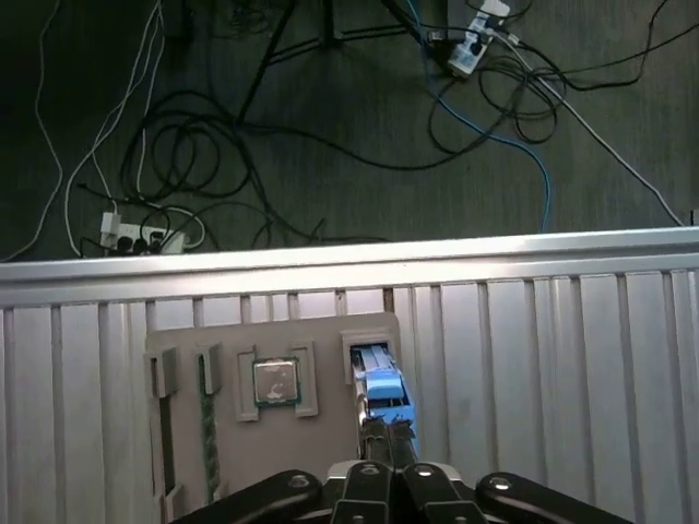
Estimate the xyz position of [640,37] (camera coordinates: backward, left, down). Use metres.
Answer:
(-1.214, -0.828, -0.653)

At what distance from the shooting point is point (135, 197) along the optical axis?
3.935ft

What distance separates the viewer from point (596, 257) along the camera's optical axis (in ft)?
1.20

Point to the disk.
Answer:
[375, 364]

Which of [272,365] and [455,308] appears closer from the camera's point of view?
[272,365]

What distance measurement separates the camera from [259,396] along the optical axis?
33.8 cm

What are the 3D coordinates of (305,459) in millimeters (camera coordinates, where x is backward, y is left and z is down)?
(-347, 35, 155)

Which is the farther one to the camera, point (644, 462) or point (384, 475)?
point (644, 462)

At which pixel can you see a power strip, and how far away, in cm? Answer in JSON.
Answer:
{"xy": [142, 231], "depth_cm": 117.8}

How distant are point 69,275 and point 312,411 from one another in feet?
0.76

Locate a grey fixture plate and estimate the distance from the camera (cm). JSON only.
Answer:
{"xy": [328, 438], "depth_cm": 34.7}

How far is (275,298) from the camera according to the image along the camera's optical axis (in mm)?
360

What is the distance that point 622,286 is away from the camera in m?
0.37

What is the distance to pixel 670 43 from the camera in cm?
121.9

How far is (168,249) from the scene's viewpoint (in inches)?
46.61

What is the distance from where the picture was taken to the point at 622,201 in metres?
1.21

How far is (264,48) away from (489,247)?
3.591 ft

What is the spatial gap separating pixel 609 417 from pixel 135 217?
1.20 meters

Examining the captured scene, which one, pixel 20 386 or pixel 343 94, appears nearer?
pixel 20 386

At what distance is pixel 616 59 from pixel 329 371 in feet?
4.40

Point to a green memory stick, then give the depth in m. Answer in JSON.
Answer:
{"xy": [206, 419], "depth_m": 0.330}

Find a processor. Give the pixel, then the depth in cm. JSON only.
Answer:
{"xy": [276, 381], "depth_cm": 33.7}
